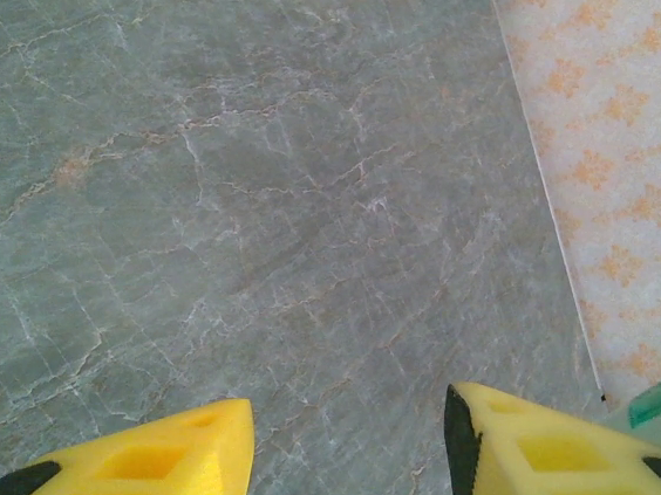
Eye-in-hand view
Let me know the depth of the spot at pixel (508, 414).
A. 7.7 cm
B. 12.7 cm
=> A
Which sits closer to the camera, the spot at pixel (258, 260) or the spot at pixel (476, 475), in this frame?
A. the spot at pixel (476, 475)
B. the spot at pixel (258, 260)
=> A
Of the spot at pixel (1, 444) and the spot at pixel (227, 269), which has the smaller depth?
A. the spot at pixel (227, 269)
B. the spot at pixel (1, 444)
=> B
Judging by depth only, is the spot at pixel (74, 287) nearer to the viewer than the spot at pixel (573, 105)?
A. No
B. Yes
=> B
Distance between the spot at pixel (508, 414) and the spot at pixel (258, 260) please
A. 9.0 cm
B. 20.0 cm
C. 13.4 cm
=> B
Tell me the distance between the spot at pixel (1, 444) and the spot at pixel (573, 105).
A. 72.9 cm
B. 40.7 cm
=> A
